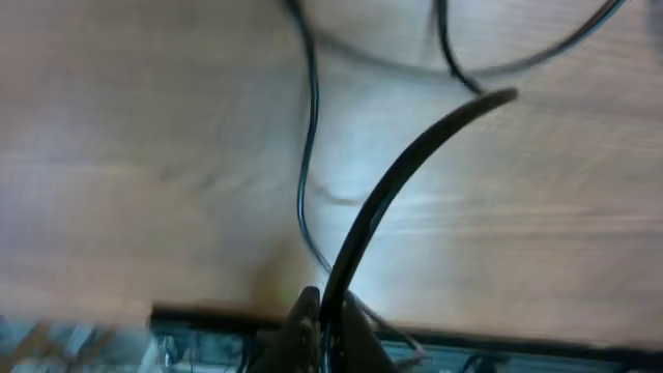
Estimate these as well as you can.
How much distance separates the camera from the spot at pixel (522, 304)? 353 mm.
I'm wondering how far the spot at pixel (618, 212) is from the spot at pixel (556, 154). 89 mm.
The spot at pixel (168, 145) from the spot at pixel (600, 143), distance? 315 mm.
What is the distance between the camera and the spot at pixel (600, 143)? 235 mm.
Which has the larger depth value, the spot at pixel (168, 145) or the spot at pixel (516, 58)? The spot at pixel (168, 145).
How far from the camera would you say the spot at pixel (491, 244) is? 301 mm.
Depth reading at the spot at pixel (618, 212)? 271 mm.
Checking: how far is the spot at pixel (556, 154) from my camera right now? 242 mm.
